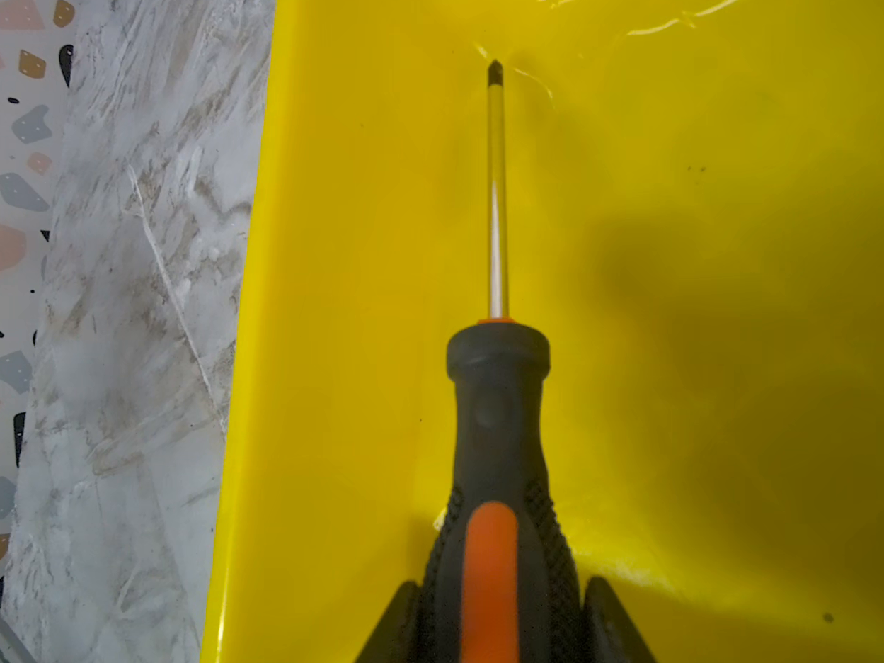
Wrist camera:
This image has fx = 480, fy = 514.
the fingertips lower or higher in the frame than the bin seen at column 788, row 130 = lower
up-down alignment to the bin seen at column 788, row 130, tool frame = up 7.5 centimetres
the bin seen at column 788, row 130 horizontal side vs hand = right
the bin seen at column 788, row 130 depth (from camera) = 12.8 centimetres
